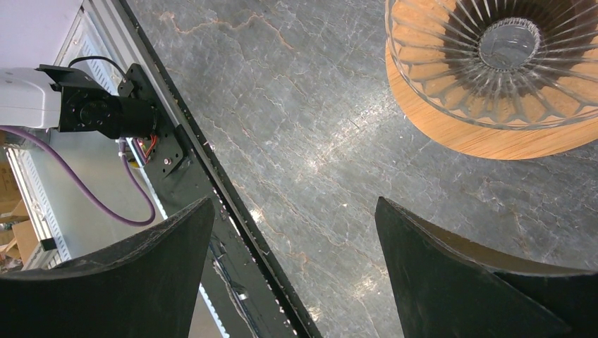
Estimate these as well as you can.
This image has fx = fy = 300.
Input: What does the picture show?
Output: A robot gripper's dark fingers are over a grey marbled surface, with a ribbed clear bowl-like object on a round wooden base at the top right and robot hardware with cables on the left.
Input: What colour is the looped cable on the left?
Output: The looped cable is purple.
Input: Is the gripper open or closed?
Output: The gripper is open.
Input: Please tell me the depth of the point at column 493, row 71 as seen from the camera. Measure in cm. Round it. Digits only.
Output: 15
